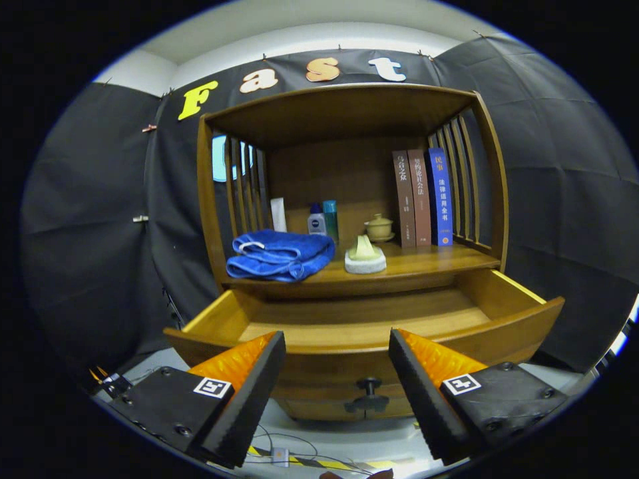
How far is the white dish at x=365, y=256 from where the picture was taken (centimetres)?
36.2 centimetres

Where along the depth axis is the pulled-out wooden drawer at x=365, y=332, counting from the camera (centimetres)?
34.8 centimetres

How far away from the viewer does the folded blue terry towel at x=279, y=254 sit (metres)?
0.395 metres

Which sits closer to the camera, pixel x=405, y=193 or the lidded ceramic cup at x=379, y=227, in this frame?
pixel x=405, y=193

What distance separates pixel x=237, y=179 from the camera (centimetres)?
50.3 centimetres

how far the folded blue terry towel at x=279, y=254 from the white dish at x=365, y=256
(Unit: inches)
6.1 inches

